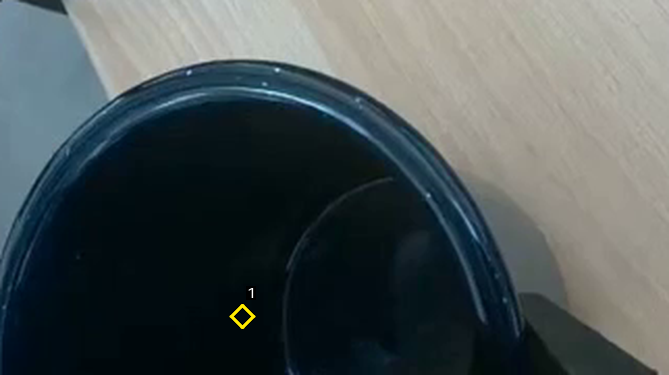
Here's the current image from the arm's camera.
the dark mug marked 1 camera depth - 15.7 centimetres
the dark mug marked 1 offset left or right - 5.2 centimetres to the left
